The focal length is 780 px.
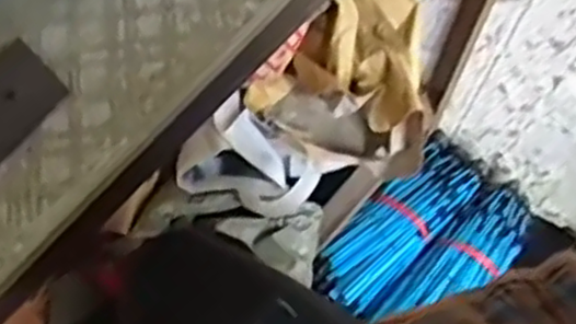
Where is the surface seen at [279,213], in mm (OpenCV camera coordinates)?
(-13, 64, 959)

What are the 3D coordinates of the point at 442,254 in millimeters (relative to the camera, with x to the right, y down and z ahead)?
(203, 126, 1088)

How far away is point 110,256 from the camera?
3.217ft

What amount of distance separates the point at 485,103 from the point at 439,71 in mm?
77

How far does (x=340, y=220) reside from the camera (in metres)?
1.030

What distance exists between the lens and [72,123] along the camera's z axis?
1.212 ft

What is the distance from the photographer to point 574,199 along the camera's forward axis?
3.760ft

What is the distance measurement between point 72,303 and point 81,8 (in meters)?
0.624

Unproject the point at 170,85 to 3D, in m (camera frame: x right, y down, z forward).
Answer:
(-0.059, -0.037, 0.381)

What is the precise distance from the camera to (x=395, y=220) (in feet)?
3.587

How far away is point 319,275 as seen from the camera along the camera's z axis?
102.2 cm

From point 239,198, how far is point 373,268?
0.216 m

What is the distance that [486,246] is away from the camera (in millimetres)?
1090

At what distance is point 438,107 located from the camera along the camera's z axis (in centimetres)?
116.1

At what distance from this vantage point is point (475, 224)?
1.103 m

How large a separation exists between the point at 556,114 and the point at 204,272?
0.651m

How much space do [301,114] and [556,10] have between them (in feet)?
1.033
